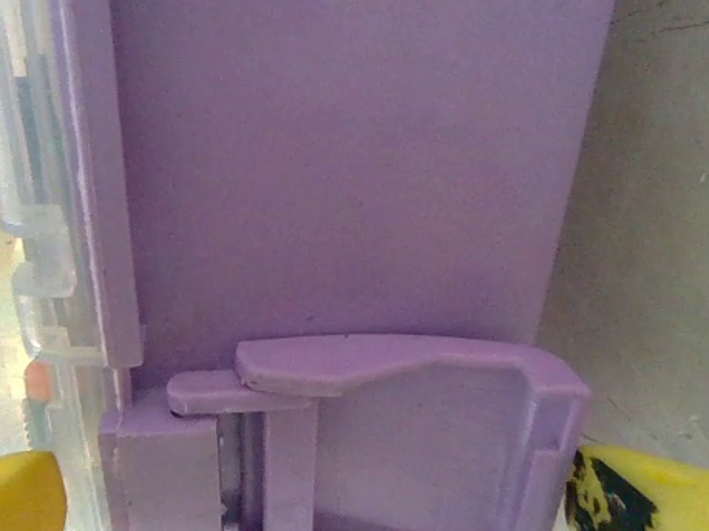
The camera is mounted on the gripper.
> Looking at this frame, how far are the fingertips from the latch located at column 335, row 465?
0.3 in
